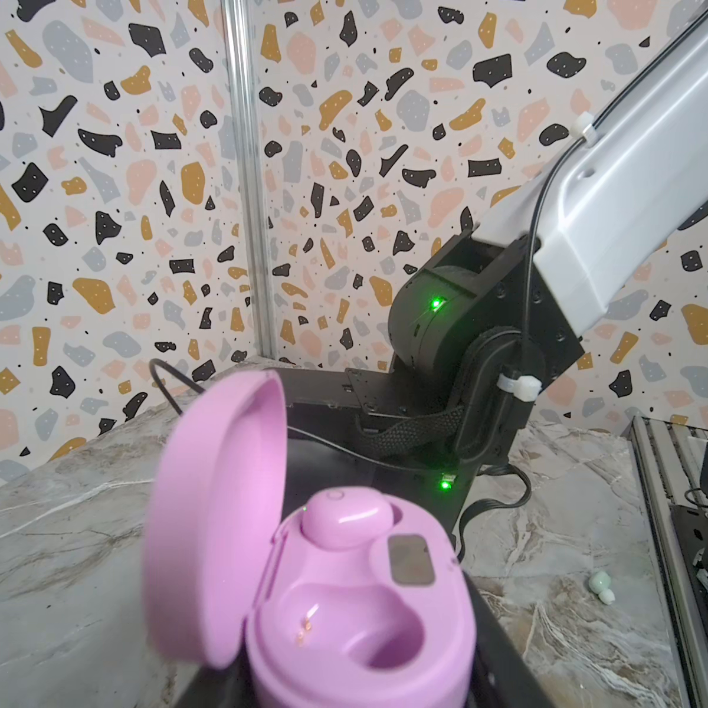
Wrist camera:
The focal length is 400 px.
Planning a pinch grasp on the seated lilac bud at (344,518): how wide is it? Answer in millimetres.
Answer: 13 millimetres
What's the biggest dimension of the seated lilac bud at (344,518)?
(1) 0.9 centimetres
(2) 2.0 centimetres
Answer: 2
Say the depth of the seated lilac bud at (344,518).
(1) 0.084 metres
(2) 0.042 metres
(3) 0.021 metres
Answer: 1
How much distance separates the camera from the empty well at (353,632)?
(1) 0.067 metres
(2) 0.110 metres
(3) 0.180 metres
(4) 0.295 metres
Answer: 1
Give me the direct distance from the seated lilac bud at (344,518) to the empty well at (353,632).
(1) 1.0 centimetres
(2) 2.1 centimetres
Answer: 2
